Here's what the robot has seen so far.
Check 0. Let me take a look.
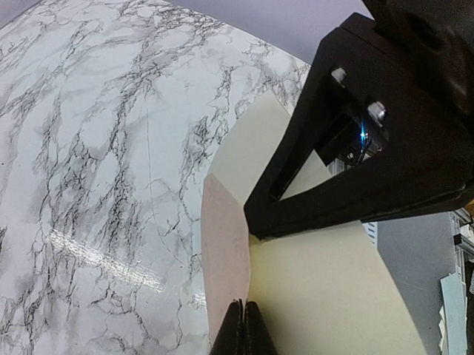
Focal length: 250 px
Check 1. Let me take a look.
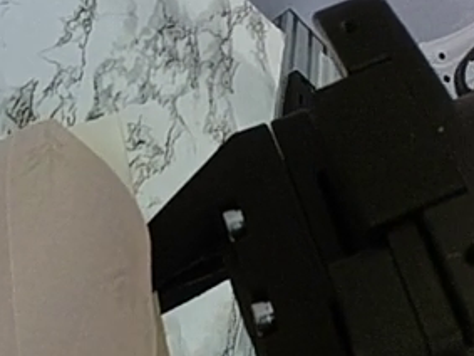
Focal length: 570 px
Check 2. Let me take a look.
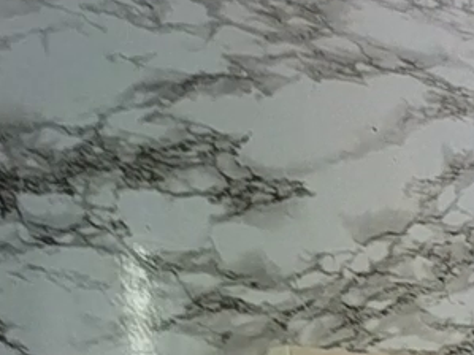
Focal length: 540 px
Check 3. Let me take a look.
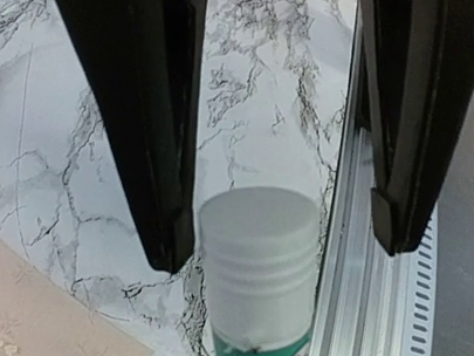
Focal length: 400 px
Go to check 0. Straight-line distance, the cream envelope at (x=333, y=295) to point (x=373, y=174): 4.0 cm.
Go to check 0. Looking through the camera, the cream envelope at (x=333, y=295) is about 7.0 cm away.
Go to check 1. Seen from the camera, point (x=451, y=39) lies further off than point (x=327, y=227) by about 31.5 cm.
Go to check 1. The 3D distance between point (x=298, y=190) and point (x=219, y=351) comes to 29.6 cm.
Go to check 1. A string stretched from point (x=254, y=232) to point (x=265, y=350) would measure 2.3 cm.
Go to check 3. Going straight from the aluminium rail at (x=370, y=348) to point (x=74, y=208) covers 24.6 cm.
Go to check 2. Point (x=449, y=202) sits 37.6 cm from the camera.
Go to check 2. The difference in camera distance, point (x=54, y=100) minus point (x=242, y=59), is -6.0 cm.
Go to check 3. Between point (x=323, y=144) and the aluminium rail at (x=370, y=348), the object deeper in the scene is point (x=323, y=144).
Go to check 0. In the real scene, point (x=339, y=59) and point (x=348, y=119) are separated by 2.8 cm, point to point.
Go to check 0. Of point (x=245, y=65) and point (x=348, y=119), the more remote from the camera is point (x=245, y=65).
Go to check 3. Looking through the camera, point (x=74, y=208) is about 25.3 cm away.
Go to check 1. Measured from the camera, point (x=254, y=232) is 11.2 cm away.
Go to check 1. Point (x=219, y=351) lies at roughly 38.3 cm from the camera.
